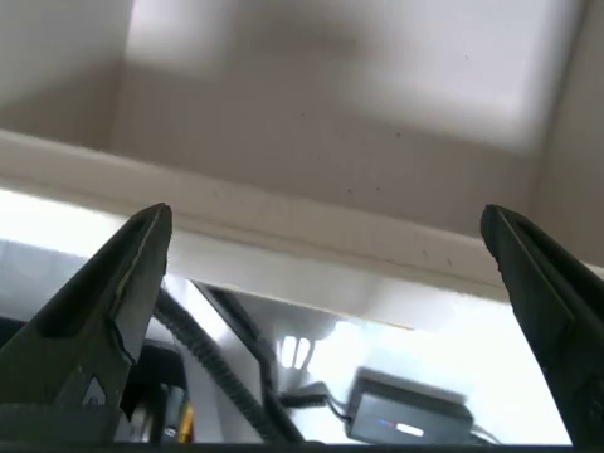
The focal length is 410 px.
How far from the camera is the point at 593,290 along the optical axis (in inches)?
3.48

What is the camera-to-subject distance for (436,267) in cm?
15.7

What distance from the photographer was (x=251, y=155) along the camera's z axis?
0.284 metres

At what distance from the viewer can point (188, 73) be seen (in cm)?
27.6

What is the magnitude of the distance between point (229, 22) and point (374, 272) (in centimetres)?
20.6

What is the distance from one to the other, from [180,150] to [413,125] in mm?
160

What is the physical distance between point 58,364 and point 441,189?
257mm

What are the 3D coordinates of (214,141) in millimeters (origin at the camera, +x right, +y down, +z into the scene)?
(-60, -59, 283)

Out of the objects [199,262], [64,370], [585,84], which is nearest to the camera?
[64,370]

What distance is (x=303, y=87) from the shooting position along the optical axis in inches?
10.83

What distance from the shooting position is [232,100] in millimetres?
278

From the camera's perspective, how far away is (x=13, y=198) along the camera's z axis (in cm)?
14.7

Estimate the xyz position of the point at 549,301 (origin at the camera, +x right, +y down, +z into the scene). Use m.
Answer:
(0.056, 0.017, 0.093)

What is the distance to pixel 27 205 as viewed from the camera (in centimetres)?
14.7

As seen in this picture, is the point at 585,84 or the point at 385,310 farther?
the point at 585,84

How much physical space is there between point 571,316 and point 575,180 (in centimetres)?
19.0

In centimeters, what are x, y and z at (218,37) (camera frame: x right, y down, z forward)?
(-5.5, -12.5, 27.1)

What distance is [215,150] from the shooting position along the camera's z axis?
28.4 centimetres

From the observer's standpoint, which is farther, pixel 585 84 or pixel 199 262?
pixel 585 84

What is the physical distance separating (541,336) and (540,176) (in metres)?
0.215

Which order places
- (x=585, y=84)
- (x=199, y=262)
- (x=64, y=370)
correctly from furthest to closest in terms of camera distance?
(x=585, y=84)
(x=199, y=262)
(x=64, y=370)

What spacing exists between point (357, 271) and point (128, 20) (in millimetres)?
236
